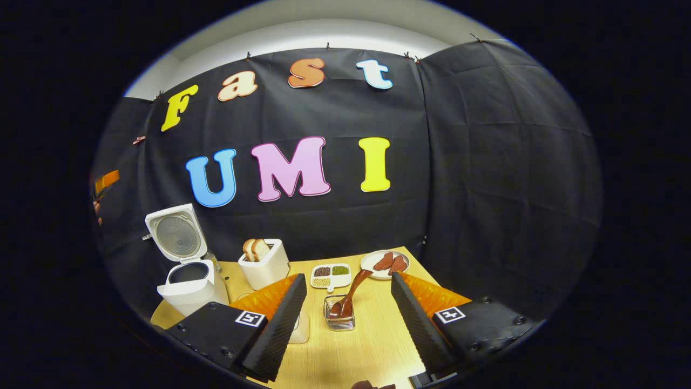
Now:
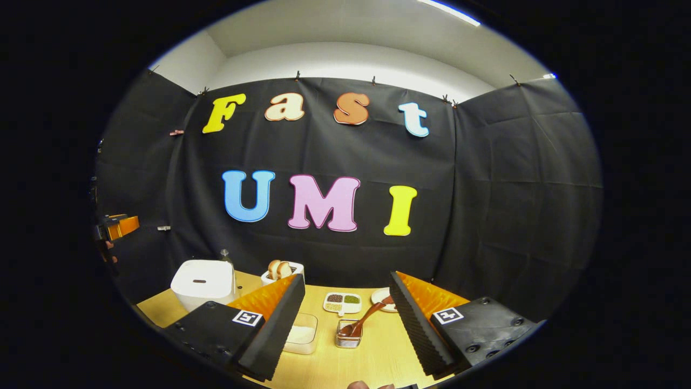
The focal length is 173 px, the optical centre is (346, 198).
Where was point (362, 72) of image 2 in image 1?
[315, 41]
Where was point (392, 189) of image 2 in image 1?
[361, 142]
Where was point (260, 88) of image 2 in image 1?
[211, 76]
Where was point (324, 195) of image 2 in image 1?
[289, 160]
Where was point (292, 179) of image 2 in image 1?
[254, 151]
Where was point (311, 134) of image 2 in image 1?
[267, 104]
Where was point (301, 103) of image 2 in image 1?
[253, 78]
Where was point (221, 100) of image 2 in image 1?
[175, 97]
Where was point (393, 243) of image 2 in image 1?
[374, 201]
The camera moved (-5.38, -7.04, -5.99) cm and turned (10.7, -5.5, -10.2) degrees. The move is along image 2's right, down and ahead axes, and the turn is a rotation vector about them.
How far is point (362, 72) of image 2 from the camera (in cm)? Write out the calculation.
In image 1: (315, 41)
Lens distortion: too large to triangulate
Estimated depth ~ 103.3 cm
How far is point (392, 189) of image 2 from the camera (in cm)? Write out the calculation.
In image 1: (361, 142)
Lens distortion: too large to triangulate
Estimated depth ~ 88.1 cm
